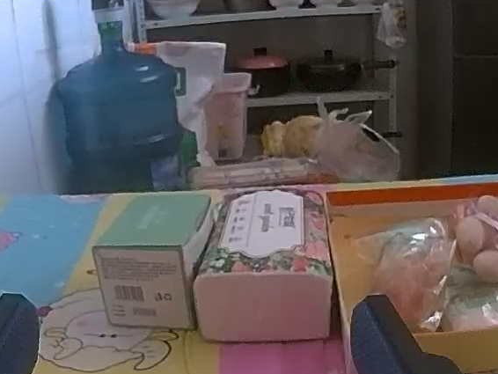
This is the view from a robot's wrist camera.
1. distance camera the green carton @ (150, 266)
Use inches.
14
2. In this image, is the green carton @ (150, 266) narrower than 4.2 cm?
no
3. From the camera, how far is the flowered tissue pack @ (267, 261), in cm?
33
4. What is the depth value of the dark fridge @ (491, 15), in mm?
1753
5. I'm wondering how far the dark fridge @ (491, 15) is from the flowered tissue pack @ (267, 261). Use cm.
186
